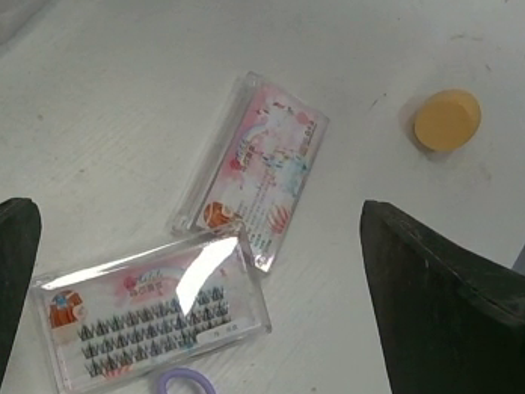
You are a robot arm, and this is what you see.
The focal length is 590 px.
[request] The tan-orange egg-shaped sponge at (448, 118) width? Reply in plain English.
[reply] Just about 1.9 in.
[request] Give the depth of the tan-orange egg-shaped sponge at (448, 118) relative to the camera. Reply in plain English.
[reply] 16.2 in, roughly.
